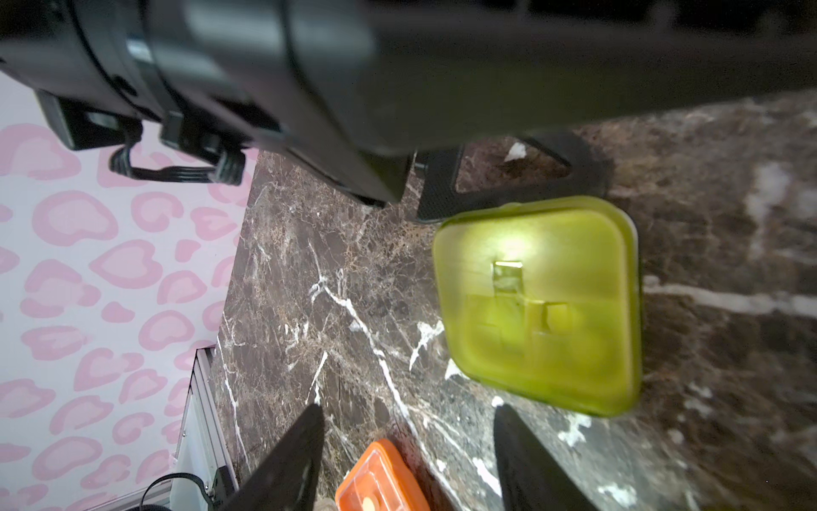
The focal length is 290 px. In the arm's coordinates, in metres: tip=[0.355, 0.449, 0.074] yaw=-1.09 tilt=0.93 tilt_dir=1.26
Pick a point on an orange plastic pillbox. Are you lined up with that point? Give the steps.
Orange plastic pillbox: at (380, 480)
Going straight down, the gripper lands at: (479, 388)
Gap right in the image ~ -0.070 m
Gap up in the image ~ -0.063 m
Image right, in the arm's axes = (cos(yaw), sin(yaw)) = (cos(-1.09), sin(-1.09)) = (0.462, -0.887)
Image up, in the arm's axes = (-sin(yaw), cos(yaw)) = (0.887, 0.462)
Move = gap right * image right + gap up * image up = -0.070 * (0.462, -0.887) + (-0.063) * (0.887, 0.462) = (-0.088, 0.033) m
Goal = tip + move = (0.355, 0.449) + (-0.088, 0.033) = (0.267, 0.482) m
Length of the move = sqrt((-0.088)**2 + 0.033**2) = 0.094 m
Lined up (within 0.02 m)? 0.094 >= 0.02, so no
